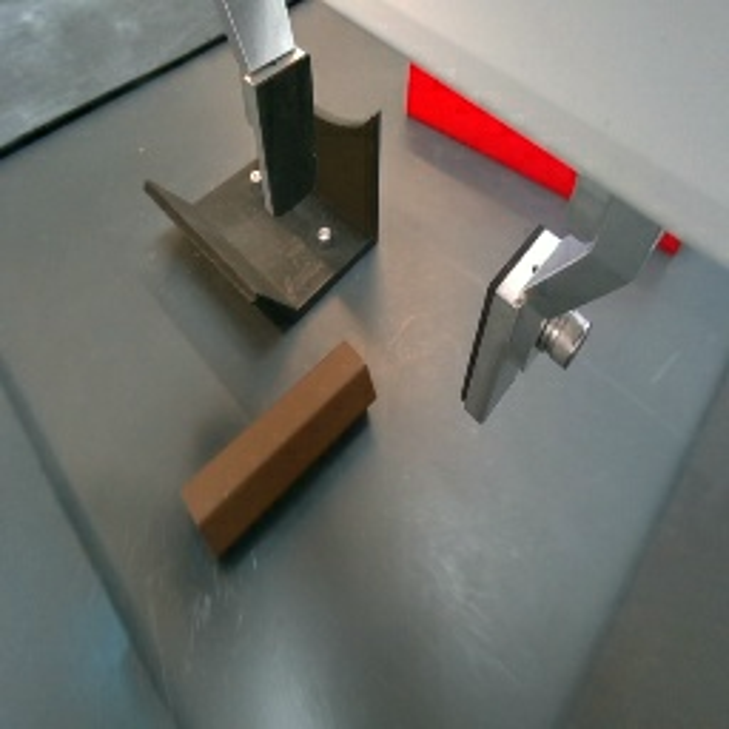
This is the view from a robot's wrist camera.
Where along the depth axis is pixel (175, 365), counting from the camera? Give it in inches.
10.6 in
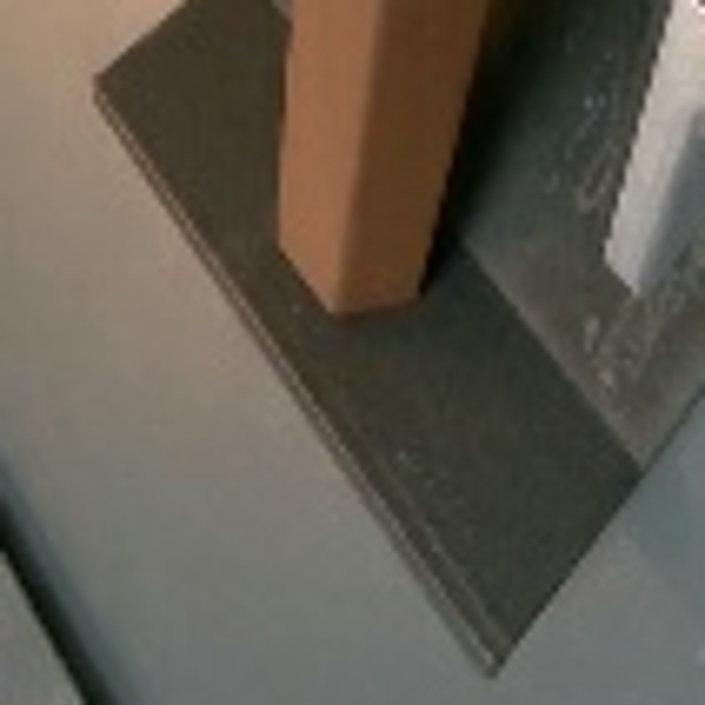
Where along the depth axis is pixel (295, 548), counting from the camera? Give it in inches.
9.9 in
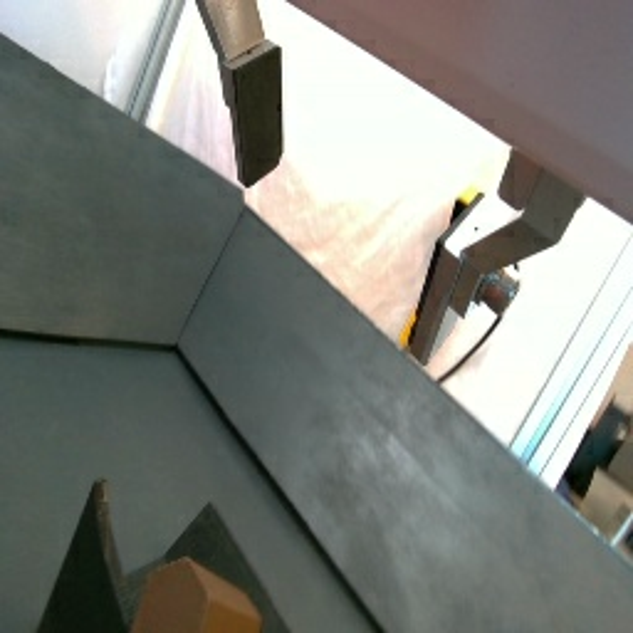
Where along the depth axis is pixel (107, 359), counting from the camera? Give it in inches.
15.5 in
